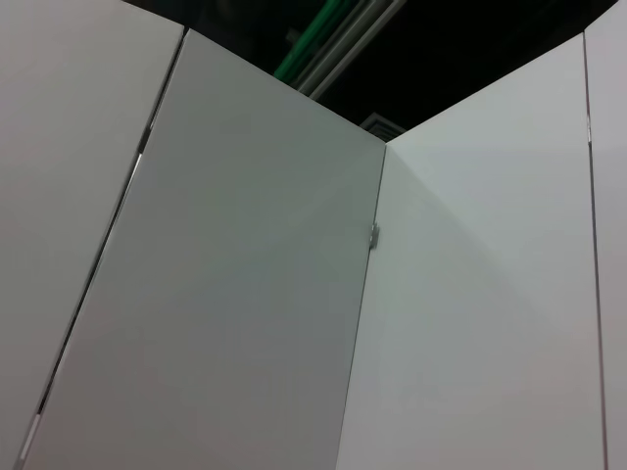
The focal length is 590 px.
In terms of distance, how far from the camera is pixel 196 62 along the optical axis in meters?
0.884

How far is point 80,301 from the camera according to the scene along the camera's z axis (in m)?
0.722

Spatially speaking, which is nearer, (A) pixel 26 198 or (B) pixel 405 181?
(A) pixel 26 198

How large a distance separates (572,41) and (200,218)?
1.775ft

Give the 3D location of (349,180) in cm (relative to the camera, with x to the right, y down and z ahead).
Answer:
(4.8, -9.2, 97.0)

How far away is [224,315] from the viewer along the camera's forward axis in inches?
31.54

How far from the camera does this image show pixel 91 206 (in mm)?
756

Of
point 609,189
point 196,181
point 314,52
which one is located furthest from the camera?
point 314,52

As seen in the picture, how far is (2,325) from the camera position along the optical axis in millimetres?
675

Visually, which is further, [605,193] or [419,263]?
[419,263]

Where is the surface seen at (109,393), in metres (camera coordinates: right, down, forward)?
(-0.248, 0.184, 0.702)

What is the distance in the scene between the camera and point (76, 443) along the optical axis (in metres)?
0.669

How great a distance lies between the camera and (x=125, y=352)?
72.6 centimetres

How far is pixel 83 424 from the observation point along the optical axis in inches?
26.73

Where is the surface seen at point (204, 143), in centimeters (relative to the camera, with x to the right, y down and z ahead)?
(-16.7, -13.4, 85.6)

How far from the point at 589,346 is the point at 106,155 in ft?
2.026

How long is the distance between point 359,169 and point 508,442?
0.505m

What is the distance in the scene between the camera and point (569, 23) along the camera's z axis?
92.71 inches

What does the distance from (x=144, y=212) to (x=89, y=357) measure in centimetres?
19.7

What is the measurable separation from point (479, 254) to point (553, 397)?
211 millimetres

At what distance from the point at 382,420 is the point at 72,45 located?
650mm

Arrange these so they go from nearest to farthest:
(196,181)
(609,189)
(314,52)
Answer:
1. (609,189)
2. (196,181)
3. (314,52)

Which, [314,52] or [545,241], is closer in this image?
[545,241]
